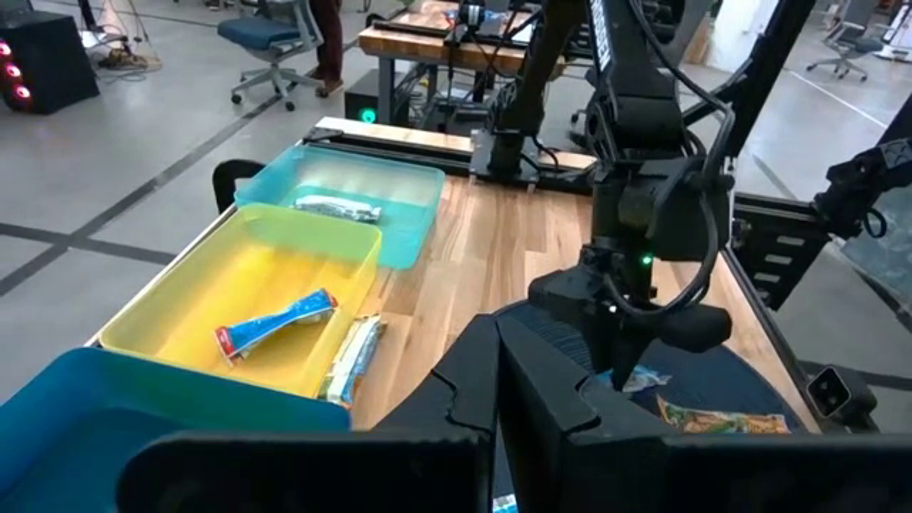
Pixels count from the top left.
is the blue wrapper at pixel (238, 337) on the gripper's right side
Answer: Nope.
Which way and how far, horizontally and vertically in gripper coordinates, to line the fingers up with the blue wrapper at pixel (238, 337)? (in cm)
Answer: Go 23.9 cm to the left and 18.1 cm down.
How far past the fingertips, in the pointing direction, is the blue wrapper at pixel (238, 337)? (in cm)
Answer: The blue wrapper at pixel (238, 337): 32.2 cm.
